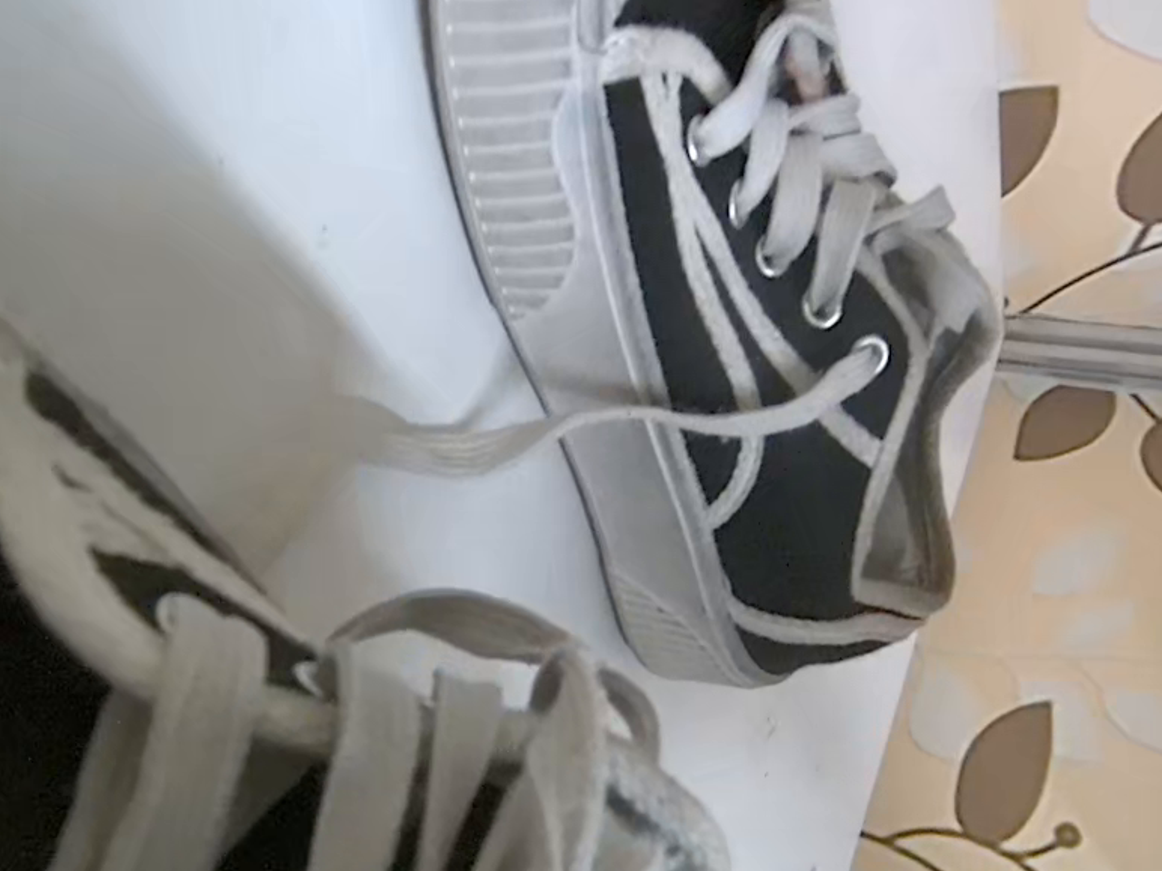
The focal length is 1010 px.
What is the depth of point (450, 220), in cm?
19.6
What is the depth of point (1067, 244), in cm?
72.7
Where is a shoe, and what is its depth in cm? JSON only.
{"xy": [717, 268], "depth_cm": 20.0}
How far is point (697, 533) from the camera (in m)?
0.243
